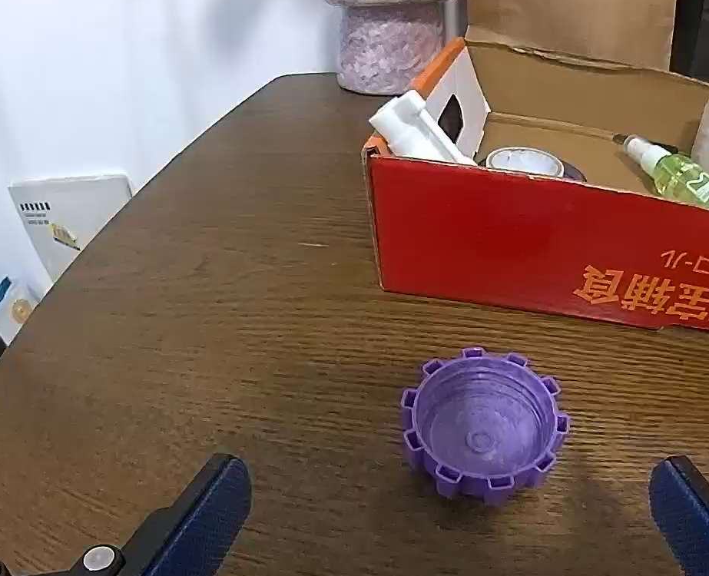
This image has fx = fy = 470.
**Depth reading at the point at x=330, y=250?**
9.7 inches

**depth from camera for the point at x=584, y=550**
4.7 inches

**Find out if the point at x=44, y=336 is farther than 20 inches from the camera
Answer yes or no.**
no

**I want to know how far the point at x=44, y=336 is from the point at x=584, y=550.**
10.9 inches

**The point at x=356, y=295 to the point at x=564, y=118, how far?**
9.6 inches

